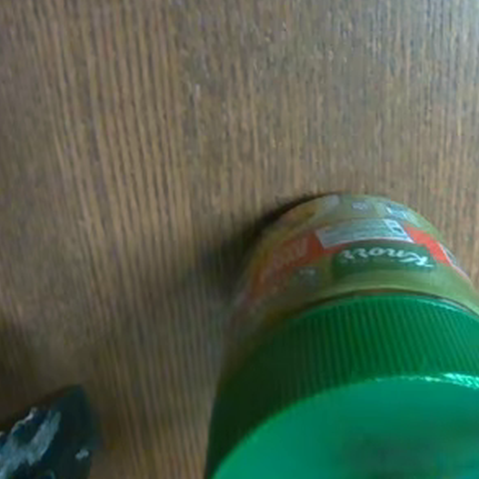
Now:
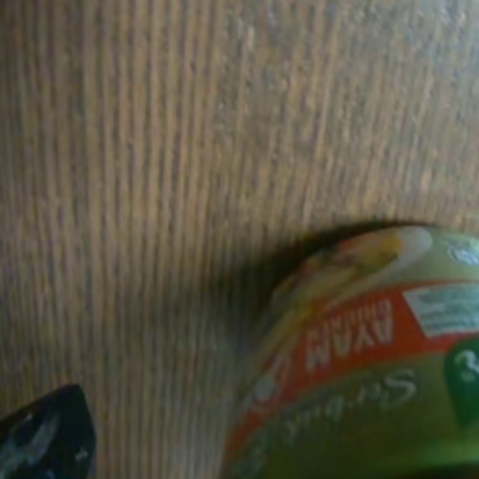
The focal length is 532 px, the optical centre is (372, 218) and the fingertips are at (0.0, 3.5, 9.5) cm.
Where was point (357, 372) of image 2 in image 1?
[287, 274]
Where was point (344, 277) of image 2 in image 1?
[282, 231]
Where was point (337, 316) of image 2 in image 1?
[276, 252]
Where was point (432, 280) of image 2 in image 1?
[333, 221]
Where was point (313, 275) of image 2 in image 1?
[266, 238]
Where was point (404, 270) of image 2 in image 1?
[317, 219]
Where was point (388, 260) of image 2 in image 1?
[308, 216]
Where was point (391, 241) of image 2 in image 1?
[312, 205]
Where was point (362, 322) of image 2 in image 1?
[289, 250]
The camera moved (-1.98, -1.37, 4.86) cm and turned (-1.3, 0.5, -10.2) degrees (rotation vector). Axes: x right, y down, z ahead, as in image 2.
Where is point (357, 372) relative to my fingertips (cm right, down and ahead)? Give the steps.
In image 1: (287, 274)
Lens distortion: small
Corrected for the turn = (287, 274) rotated by (1.3, -0.5, 10.2) degrees = (275, 246)
Shift in y = 246 - 372 = -126 px
Pixels from centre = 246 - 218 = 28 px
Depth = (focal length * move down - pixels from centre * move ahead) / shift = (532 * (-1.37) - 28 * 4.86) / (-126) = (-728.84 - 136.08) / (-126) = -864.92 / (-126) = 6.9 cm
Right of the camera = (x - centre x) * depth / focal length = (357 - 372) * 6.9 / 532 = -0.2 cm
Down from the camera = (y - centre y) * depth / focal length = (372 - 218) * 6.9 / 532 = 2.0 cm
Offset = (right, down, depth) - fingertips = (-0.2, 2.0, 6.9) - (0.0, 3.5, 9.5) = (-0.2, -1.5, -2.6) cm
Would closing now pinch that exact spot? no
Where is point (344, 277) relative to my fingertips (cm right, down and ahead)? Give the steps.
In image 1: (282, 231)
Lens distortion: small
Corrected for the turn = (282, 231) rotated by (1.3, -0.5, 10.2) degrees = (277, 202)
Shift in y = 202 - 277 = -75 px
Pixels from centre = 202 - 218 = -16 px
Depth = (focal length * move down - pixels from centre * move ahead) / shift = (532 * (-1.37) - (-16) * 4.86) / (-75) = (-728.84 - (-77.76)) / (-75) = -651.08 / (-75) = 8.7 cm
Right of the camera = (x - centre x) * depth / focal length = (344 - 372) * 8.7 / 532 = -0.5 cm
Down from the camera = (y - centre y) * depth / focal length = (277 - 218) * 8.7 / 532 = 1.0 cm
Offset = (right, down, depth) - fingertips = (-0.5, 1.0, 8.7) - (0.0, 3.5, 9.5) = (-0.5, -2.5, -0.8) cm
Would closing now pinch that exact spot? no
